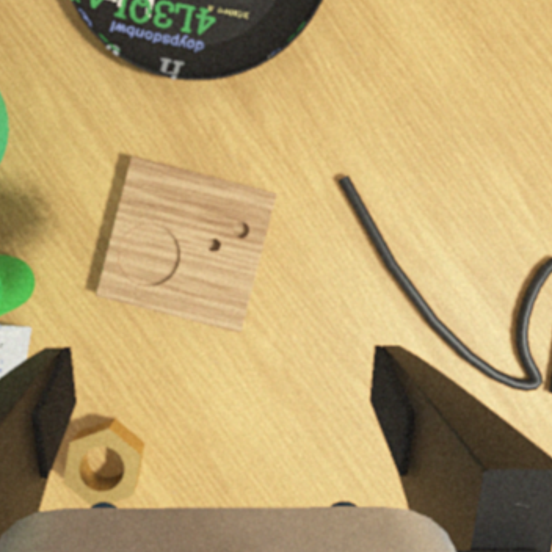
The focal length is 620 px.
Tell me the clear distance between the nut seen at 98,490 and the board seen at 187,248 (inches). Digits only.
2.6
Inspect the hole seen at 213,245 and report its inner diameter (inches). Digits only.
0.3
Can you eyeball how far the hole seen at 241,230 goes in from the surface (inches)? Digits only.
0.2
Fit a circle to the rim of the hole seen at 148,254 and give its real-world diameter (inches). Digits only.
1.4
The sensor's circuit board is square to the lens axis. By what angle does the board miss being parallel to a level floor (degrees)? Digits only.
6
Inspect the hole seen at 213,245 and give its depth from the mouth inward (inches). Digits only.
0.3
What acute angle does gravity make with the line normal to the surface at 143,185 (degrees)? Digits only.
0
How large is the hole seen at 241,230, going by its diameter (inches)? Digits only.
0.4
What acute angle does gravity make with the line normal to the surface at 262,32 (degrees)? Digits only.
28
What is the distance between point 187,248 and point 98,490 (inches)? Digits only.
5.5
